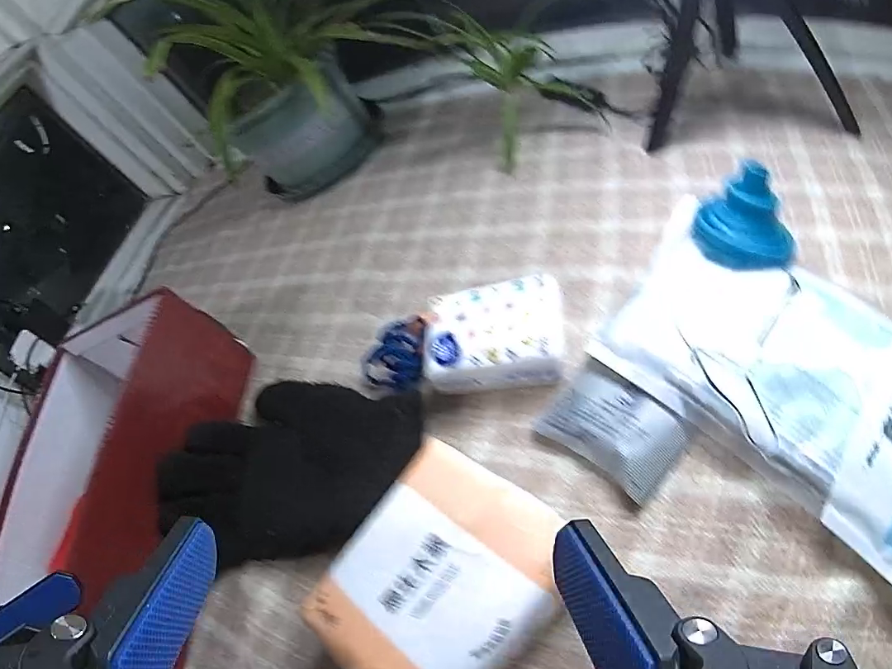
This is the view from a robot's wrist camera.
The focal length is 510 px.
The direction from the potted plant seen at (x=298, y=120) to the glove seen at (x=298, y=467) in the image: down or up? Format: JSON
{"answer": "down"}
Quick check: is the white patterned packet seen at (x=500, y=330) less than 0.2 metres wide? Format: JSON
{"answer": true}
Camera-relative depth: does the potted plant seen at (x=298, y=120) move closer or farther to get to the white patterned packet seen at (x=500, y=330)? Format: JSON
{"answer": "closer"}
